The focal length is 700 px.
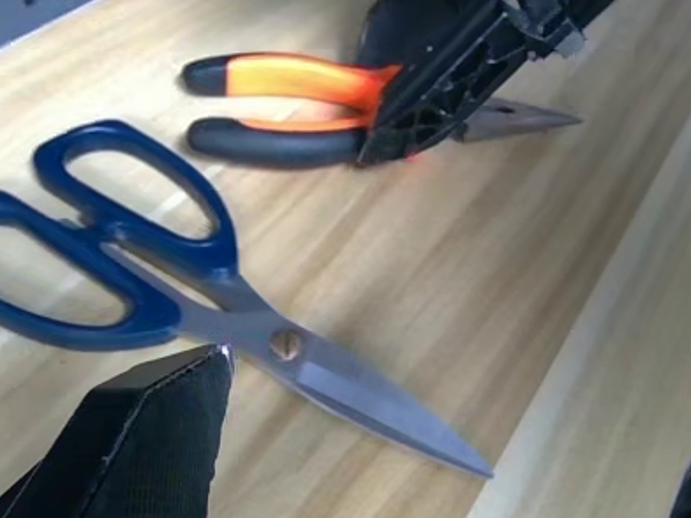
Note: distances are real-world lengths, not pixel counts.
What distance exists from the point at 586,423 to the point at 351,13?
0.21 m

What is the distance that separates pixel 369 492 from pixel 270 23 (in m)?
0.21

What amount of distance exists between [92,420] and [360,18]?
11.01 inches

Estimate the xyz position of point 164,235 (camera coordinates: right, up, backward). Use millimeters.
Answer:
(-56, 7, -225)

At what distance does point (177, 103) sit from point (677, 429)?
215mm

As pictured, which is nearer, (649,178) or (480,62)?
(480,62)

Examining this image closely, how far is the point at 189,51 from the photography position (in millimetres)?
291

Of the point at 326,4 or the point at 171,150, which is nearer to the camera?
the point at 171,150

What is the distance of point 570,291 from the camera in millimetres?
245

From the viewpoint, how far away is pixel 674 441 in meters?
0.21

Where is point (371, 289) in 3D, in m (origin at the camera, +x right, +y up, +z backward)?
(0.009, -0.011, -0.233)

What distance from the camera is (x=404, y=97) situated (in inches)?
9.65

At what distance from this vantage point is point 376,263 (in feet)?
0.79

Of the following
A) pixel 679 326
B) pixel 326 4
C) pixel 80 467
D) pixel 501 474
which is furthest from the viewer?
pixel 326 4

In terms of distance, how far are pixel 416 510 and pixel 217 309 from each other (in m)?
0.09

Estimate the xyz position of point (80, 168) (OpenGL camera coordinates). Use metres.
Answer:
(-0.090, 0.030, -0.246)

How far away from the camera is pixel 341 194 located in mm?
256

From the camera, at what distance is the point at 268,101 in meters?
0.28

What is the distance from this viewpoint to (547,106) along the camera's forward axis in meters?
0.31

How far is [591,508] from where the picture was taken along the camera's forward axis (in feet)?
0.65

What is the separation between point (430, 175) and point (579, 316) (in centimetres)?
7.8

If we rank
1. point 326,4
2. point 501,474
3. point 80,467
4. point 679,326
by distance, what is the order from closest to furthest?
point 80,467
point 501,474
point 679,326
point 326,4
